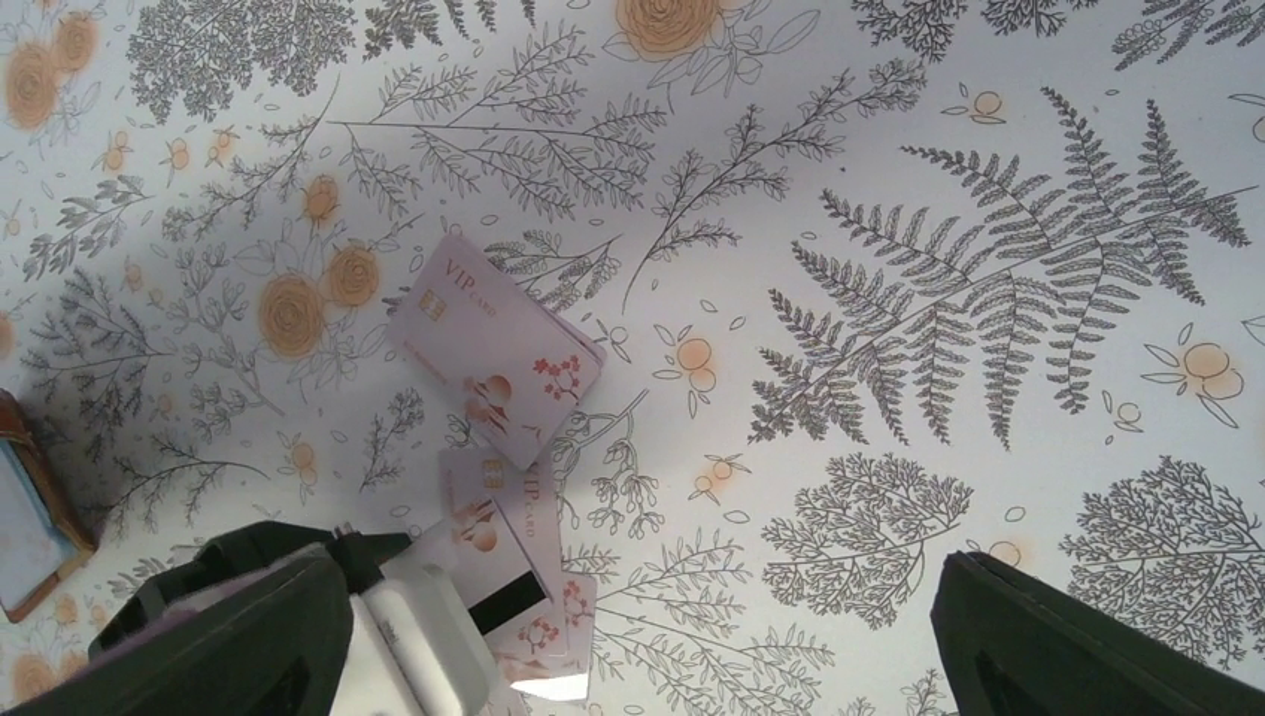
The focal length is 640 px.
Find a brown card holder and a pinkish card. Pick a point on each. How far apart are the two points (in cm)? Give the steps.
Brown card holder: pixel (15, 431), depth ≈ 29.1 cm
Pinkish card: pixel (512, 361), depth ≈ 25.9 cm
Offset across the image ≈ 23.6 cm
Depth offset = 29.1 − 25.9 = 3.2 cm
Distance = √(offset across the image² + depth offset²) = √(23.6² + 3.2²) = 23.8 cm
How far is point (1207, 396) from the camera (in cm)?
18.7
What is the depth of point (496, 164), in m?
0.259
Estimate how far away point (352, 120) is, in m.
0.281
